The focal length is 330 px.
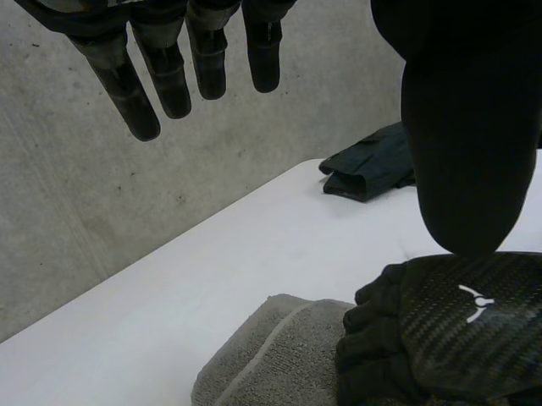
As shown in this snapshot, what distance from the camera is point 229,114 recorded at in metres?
0.834

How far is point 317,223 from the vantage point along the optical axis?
60.2 centimetres

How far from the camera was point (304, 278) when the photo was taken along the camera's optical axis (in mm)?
460

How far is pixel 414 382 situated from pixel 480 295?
0.060 metres

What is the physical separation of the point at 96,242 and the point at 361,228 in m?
0.496

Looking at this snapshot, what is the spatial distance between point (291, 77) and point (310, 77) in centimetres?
8.7

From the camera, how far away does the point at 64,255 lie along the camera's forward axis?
1.981 feet

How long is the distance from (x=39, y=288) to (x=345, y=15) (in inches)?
46.44

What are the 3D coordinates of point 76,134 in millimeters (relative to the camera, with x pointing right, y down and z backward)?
(-357, -130, -603)

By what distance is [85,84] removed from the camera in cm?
60.6

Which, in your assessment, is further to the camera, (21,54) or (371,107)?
(371,107)

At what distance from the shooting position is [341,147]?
1.179 metres

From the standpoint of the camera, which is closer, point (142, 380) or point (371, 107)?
point (142, 380)

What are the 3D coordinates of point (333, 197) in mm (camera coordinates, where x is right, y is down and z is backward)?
(128, -17, -692)

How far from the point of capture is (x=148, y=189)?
0.704 m

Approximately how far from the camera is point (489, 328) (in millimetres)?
168

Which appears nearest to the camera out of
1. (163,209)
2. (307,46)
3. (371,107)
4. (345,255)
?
(345,255)

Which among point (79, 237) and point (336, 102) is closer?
point (79, 237)

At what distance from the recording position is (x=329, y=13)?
107.4 cm

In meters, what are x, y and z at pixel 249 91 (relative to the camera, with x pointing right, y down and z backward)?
(-0.059, -0.301, -0.874)

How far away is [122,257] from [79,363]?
0.268 m

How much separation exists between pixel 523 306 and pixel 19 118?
69.0 cm

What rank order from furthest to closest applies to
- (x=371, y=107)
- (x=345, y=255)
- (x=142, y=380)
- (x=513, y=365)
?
(x=371, y=107), (x=345, y=255), (x=142, y=380), (x=513, y=365)
